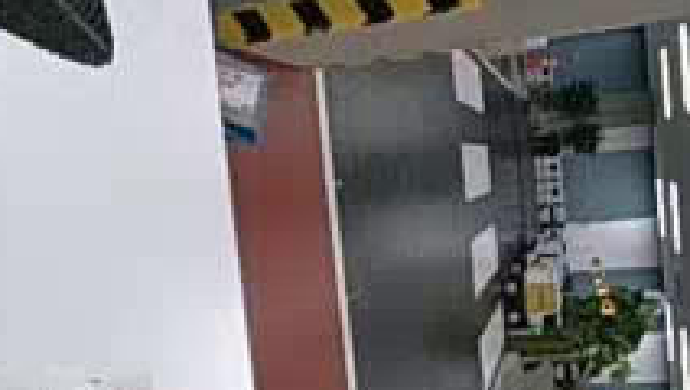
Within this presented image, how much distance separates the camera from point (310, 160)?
2926 millimetres

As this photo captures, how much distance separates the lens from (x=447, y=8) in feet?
6.535

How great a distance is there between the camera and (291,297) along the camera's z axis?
2.600 m

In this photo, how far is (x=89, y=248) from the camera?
0.350 metres

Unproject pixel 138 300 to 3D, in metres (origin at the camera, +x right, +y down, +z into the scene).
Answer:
(-0.109, 0.057, 0.379)

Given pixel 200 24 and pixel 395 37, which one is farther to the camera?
pixel 395 37

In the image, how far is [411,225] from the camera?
4.524 m

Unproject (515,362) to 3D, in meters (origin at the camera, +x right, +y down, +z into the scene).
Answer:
(2.102, 2.059, 8.455)

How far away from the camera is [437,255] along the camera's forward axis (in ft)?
17.318

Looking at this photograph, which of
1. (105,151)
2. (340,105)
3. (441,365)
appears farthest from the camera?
(441,365)

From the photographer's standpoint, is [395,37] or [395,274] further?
[395,274]

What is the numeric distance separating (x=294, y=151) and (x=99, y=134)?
2.393m

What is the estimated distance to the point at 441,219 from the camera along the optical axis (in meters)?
5.494

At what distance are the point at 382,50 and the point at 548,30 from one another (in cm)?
59.9

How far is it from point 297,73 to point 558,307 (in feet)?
21.696

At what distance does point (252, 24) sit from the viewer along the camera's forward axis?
7.086 ft

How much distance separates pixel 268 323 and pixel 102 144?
6.857 ft

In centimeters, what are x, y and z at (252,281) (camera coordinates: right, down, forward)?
(-29.8, 28.3, 231.0)

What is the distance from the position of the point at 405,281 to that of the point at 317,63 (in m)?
1.897

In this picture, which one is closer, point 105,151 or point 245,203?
point 105,151

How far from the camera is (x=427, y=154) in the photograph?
5255mm

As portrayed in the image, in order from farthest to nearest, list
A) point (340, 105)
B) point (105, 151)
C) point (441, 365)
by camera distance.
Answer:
1. point (441, 365)
2. point (340, 105)
3. point (105, 151)

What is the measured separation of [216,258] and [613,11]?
7.053ft
